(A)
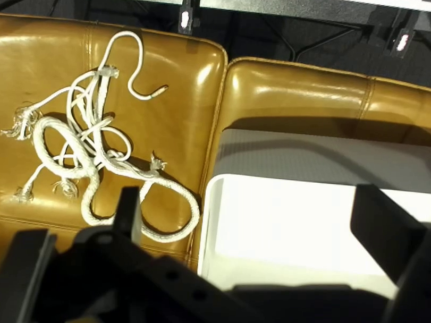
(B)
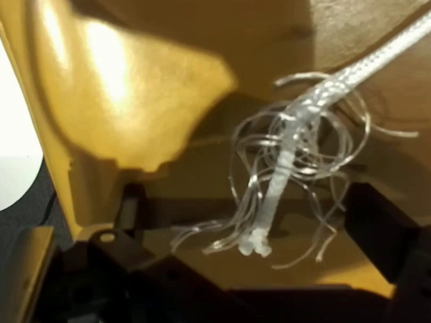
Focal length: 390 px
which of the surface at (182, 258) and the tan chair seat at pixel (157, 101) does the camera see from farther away the surface at (182, 258)
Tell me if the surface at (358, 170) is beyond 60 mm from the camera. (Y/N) Y
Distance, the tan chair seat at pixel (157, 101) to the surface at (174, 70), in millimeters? 14 mm
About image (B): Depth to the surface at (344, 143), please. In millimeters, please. 153 mm
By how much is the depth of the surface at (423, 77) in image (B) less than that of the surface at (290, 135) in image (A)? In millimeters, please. 472 mm
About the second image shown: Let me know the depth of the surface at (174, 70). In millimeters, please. 147 mm
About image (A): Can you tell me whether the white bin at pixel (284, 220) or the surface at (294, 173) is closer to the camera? the surface at (294, 173)
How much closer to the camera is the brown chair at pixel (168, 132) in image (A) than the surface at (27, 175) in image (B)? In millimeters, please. 345 mm
